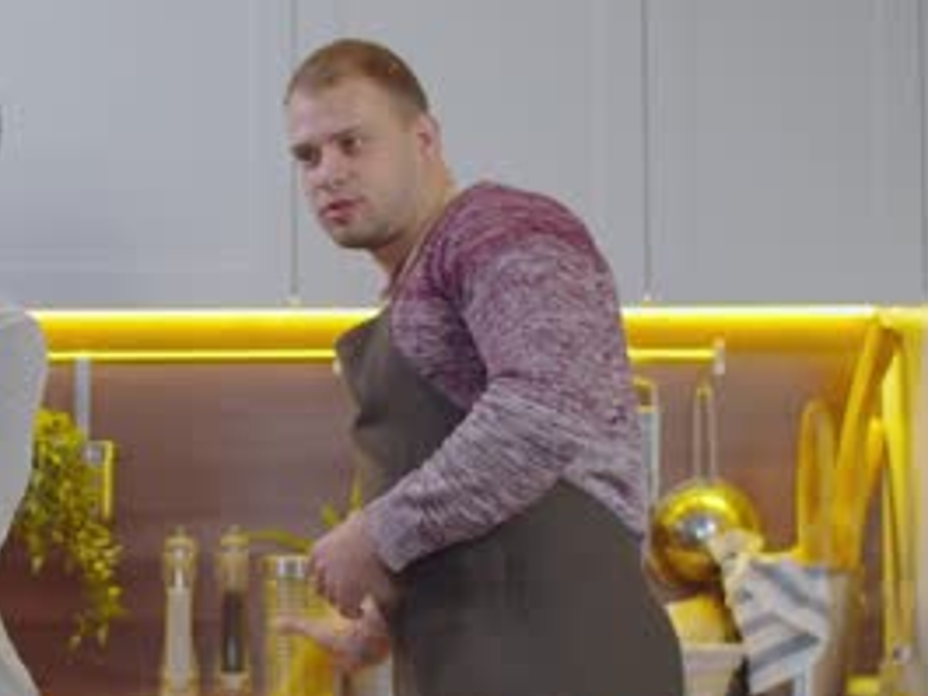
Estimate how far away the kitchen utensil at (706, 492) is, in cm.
350.2
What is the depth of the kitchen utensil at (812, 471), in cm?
358.8
